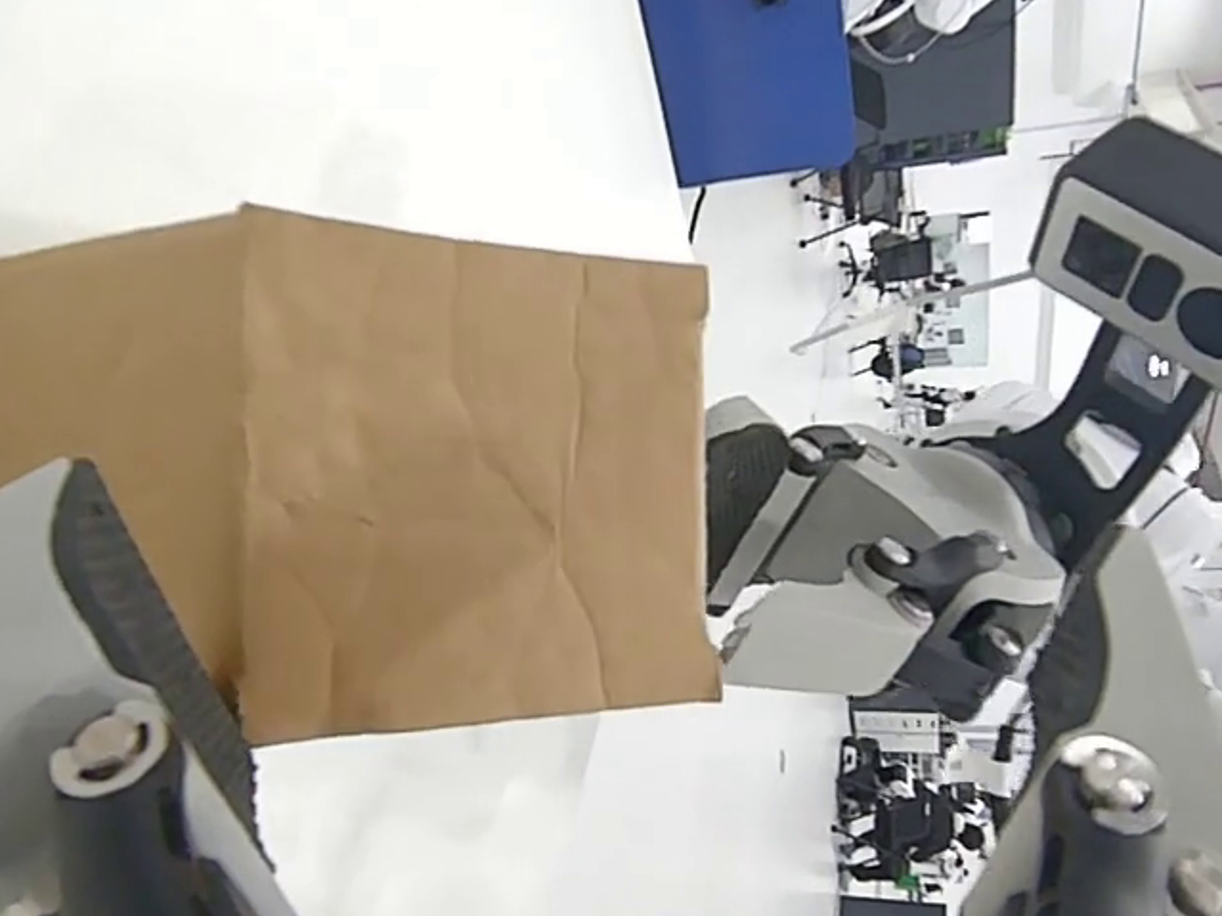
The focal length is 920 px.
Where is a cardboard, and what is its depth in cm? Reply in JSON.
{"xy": [412, 479], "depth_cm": 14.9}
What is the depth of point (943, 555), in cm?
20.7
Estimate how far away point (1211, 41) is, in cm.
687.1
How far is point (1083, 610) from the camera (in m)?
0.106
